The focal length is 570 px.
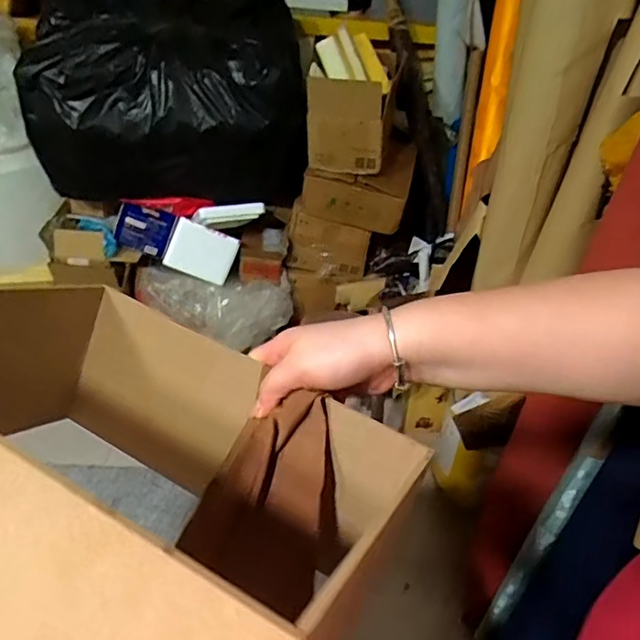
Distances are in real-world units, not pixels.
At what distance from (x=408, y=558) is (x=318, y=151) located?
44.30 inches

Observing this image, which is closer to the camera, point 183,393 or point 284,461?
point 284,461

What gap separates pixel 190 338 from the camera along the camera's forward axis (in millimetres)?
480

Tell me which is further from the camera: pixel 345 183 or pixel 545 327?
pixel 345 183

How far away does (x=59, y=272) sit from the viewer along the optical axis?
1601 mm

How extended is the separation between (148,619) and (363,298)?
161.6cm

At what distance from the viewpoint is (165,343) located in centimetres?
49.2

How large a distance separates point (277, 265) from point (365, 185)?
14.63 inches

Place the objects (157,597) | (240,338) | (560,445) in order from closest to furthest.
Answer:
(157,597) < (560,445) < (240,338)

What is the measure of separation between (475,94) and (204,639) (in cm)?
137.9

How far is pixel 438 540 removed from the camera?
1.565 meters

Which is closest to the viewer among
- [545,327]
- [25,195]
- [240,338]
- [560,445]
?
[545,327]

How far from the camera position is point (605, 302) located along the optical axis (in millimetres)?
411

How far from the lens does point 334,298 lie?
6.002ft

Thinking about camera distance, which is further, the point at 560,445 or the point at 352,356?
the point at 560,445

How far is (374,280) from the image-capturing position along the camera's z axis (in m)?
1.785

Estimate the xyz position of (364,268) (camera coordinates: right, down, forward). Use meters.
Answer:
(0.142, -0.161, 1.777)

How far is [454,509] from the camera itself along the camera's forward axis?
1576 millimetres

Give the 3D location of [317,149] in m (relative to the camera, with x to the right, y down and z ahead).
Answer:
(-0.006, -0.441, 1.468)

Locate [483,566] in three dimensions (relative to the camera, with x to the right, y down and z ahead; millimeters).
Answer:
(426, 640, 1458)

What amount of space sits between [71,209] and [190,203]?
0.379 meters

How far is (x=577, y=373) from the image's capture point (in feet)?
1.370

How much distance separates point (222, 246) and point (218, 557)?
4.102 ft
